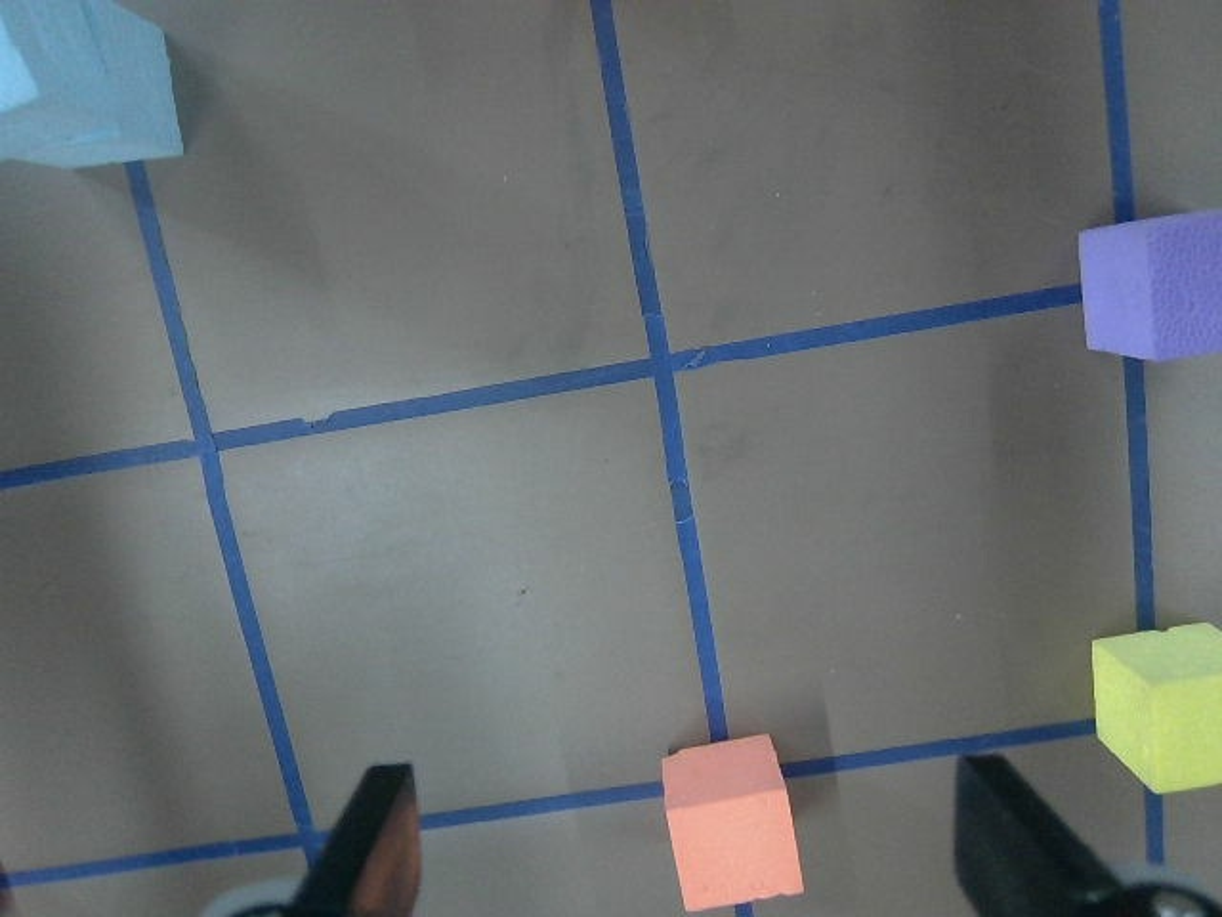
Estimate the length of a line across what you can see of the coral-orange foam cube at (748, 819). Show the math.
True size ≈ 6.0 cm
Edges: (671, 833), (791, 812)
Size in pixels = √((791 - 671)² + (833 - 812)²) = 122 px
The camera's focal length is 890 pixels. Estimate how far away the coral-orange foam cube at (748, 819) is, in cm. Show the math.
Depth = focal length · true size / size in pixels = 890 · 6.0 / 122 = 43.8 cm
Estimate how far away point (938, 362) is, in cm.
45.1
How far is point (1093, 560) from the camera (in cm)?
46.9
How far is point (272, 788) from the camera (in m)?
0.508
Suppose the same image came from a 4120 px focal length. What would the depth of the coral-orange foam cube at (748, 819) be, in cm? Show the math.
Depth = focal length · true size / size in pixels = 4120 · 6.0 / 122 = 202.6 cm
